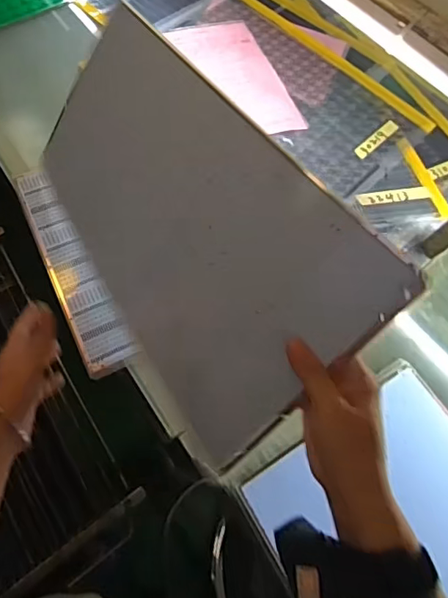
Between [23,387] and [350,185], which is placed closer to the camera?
[23,387]

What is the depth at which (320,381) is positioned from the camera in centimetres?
45.1

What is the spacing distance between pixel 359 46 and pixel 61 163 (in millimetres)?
684

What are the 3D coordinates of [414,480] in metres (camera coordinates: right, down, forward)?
(0.232, 0.210, 0.822)

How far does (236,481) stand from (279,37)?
2.620 feet

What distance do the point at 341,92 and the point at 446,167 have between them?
22.1 centimetres

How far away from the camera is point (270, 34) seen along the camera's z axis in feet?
3.166

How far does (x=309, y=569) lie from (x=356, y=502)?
0.057 meters

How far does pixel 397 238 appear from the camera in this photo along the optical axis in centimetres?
87.7

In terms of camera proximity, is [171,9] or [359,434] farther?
[171,9]

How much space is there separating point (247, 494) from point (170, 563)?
637 mm

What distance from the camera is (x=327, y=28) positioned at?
100.7cm

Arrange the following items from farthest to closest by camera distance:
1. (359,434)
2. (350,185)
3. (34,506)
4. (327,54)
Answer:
(327,54), (350,185), (34,506), (359,434)

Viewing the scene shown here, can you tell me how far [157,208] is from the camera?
1.833 ft

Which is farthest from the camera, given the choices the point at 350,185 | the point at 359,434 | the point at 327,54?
the point at 327,54

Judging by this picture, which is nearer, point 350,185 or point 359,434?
point 359,434

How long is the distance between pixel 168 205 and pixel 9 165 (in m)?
0.354

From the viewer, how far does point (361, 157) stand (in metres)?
0.906

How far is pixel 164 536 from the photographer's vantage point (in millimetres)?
1237

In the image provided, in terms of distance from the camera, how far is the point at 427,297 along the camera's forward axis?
876mm

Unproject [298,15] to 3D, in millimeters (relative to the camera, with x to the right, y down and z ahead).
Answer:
(172, -628, 1025)

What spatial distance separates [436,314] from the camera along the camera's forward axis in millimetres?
872

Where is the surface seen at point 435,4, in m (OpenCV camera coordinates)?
(0.304, -0.427, 0.699)
